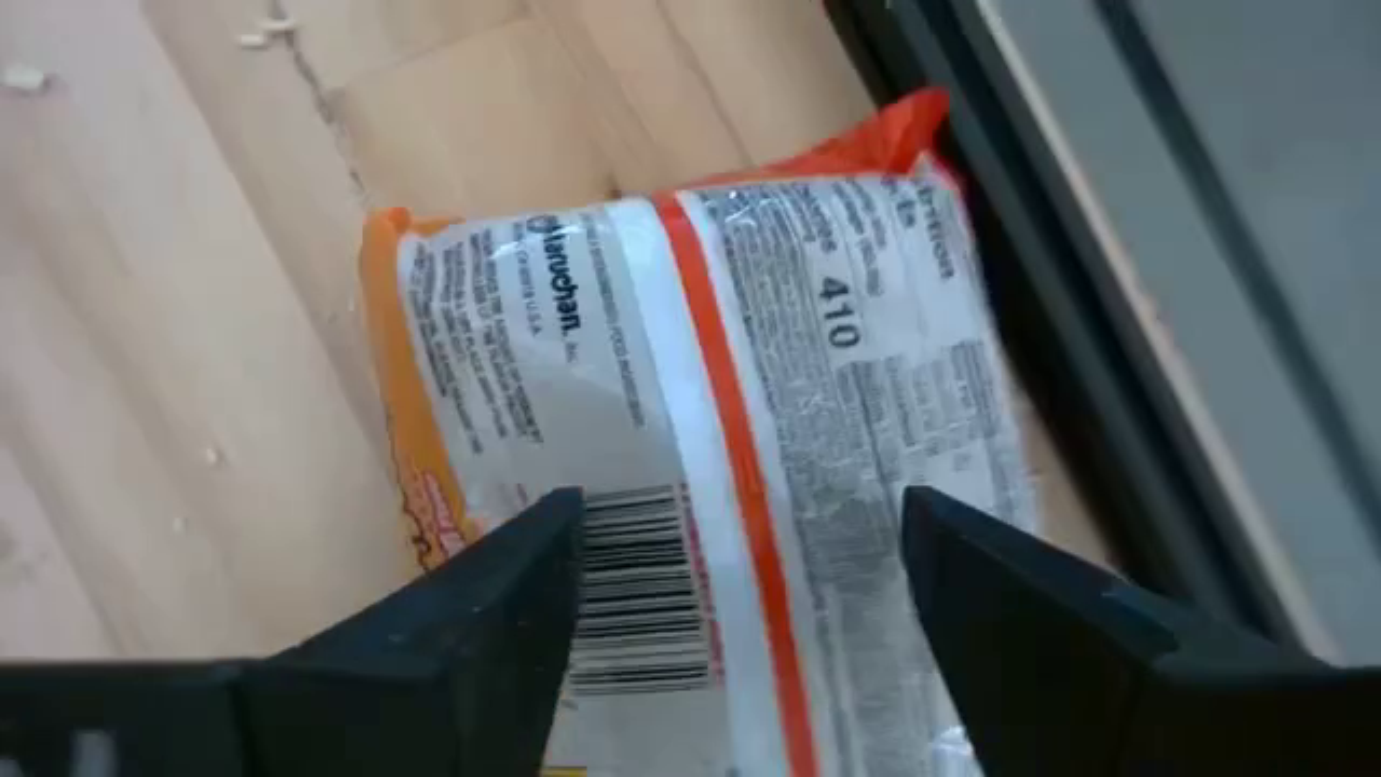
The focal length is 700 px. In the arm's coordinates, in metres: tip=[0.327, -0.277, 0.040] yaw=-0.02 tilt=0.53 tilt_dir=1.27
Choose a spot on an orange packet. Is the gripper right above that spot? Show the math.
Orange packet: pixel (691, 411)
Spot straight below the gripper: (744, 511)
Gap right in the picture ≈ -0.008 m
Gap up in the picture ≈ 0.017 m
Picture right, in the arm's axes = (cos(yaw), sin(yaw)) = (cos(-0.02), sin(-0.02)) = (1.000, -0.020)
Picture up, in the arm's axes = (-sin(yaw), cos(yaw)) = (0.020, 1.000)
Move = gap right × picture right + gap up × picture up = -0.008 × (1.000, -0.020) + 0.017 × (0.020, 1.000) = (-0.008, 0.017) m
Goal = tip + move = (0.327, -0.277) + (-0.008, 0.017) = (0.319, -0.260) m
Length of the move = √((-0.008)² + 0.017²) = 0.019 m
Lined up (within 0.02 m)? 0.019 < 0.02, so yes
